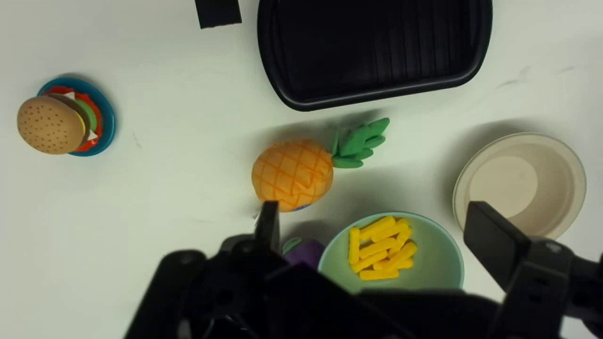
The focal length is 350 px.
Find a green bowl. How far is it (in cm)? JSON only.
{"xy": [436, 272], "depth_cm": 44.0}
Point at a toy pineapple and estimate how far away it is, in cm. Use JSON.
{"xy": [292, 172], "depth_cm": 37.8}
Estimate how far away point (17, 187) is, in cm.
46.9
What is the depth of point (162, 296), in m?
0.092
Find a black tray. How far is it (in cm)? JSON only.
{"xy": [352, 51], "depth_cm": 41.1}
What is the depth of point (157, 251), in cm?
49.0
